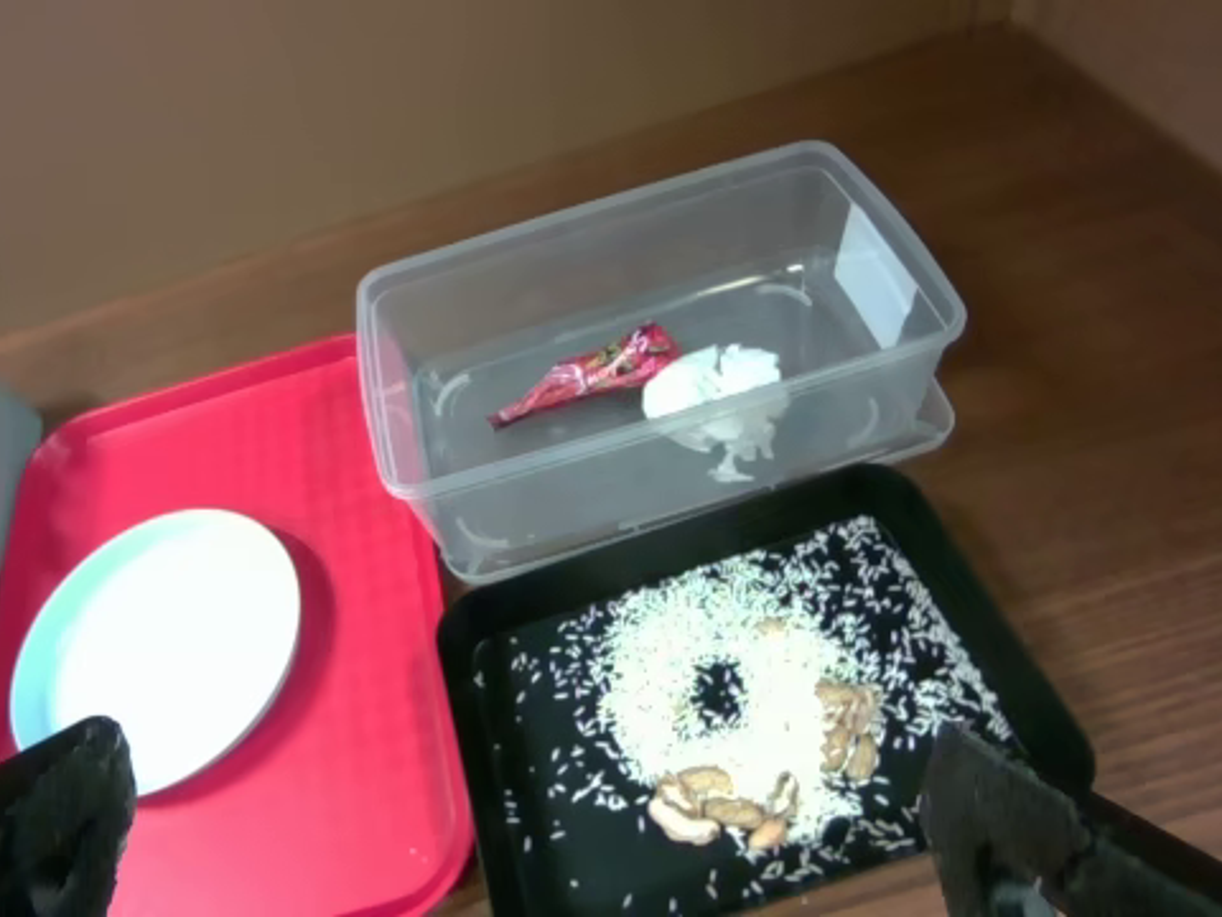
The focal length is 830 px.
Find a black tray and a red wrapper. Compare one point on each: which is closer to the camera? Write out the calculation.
Black tray: pixel (627, 862), depth ≈ 39.2 cm
Red wrapper: pixel (604, 370), depth ≈ 55.2 cm
Comparison: 39.2 < 55.2
Closer to the camera: black tray
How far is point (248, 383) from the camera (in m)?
0.633
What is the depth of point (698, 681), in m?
0.435
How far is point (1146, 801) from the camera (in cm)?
36.5
